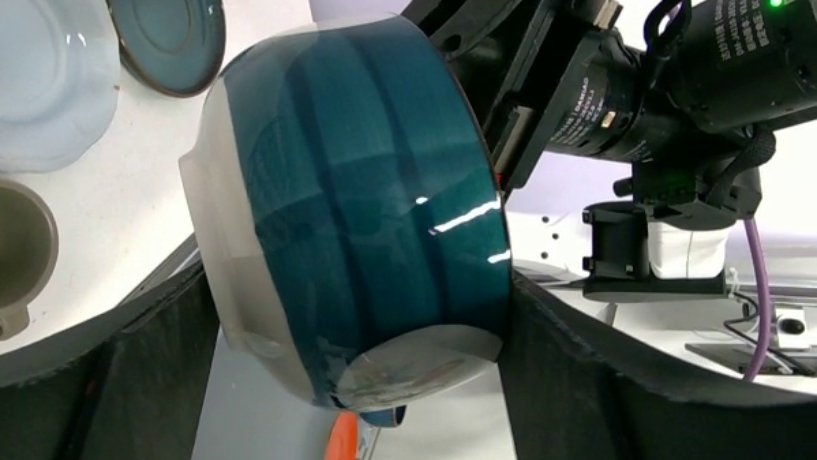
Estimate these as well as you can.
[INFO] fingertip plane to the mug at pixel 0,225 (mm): 89
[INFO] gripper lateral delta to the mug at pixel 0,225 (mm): left by 198
